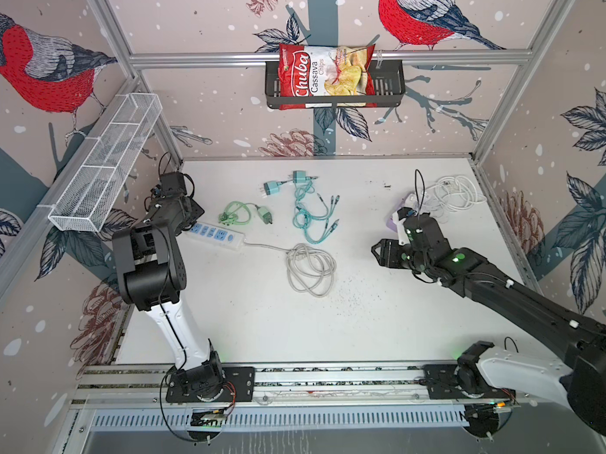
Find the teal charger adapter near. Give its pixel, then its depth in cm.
(270, 188), 111.8 cm
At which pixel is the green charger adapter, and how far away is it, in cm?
(266, 216), 102.5 cm
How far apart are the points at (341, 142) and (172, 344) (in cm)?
89.1
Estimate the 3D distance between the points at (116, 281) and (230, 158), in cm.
59.1
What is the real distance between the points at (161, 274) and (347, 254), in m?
0.580
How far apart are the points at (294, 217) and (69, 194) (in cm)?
59.6
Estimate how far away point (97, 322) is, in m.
0.822
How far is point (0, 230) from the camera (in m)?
0.580
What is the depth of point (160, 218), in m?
0.579
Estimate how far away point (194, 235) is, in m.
0.992
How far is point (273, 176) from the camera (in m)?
1.200
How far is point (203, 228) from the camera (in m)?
1.009
